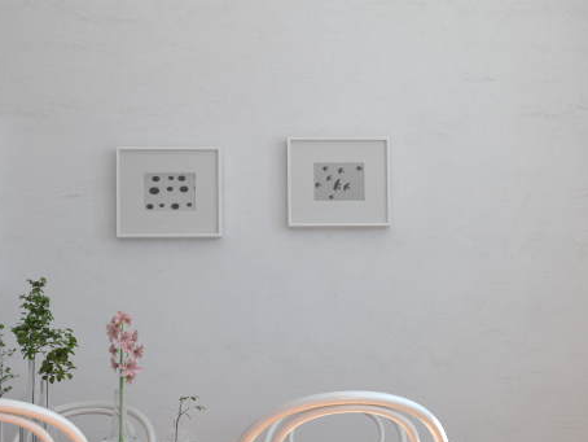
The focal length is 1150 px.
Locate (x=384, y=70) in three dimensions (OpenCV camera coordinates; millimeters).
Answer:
(282, -465, 3629)

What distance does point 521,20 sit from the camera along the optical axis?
365 centimetres

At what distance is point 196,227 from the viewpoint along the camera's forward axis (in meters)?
3.52

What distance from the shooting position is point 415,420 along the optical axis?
345cm

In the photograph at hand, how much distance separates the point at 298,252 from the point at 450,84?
71cm

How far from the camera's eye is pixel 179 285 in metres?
3.54

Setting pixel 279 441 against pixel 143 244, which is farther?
pixel 143 244

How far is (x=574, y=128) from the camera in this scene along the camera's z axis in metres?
3.59

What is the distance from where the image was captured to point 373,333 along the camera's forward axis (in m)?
3.50

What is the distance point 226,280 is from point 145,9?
87 centimetres

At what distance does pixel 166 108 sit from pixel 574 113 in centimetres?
127

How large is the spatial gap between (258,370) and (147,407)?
351 millimetres

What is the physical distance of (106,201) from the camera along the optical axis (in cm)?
358

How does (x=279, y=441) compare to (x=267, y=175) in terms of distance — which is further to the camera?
(x=267, y=175)

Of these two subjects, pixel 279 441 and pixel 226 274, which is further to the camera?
pixel 226 274

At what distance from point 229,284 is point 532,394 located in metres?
0.99

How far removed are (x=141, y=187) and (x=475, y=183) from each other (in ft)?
3.34

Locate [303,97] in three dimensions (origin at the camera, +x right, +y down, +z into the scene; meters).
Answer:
(0.03, -0.38, 3.62)

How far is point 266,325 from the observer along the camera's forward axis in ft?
11.5

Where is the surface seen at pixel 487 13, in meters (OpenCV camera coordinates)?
(0.61, -0.65, 3.65)

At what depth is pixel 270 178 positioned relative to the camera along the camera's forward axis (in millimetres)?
3583
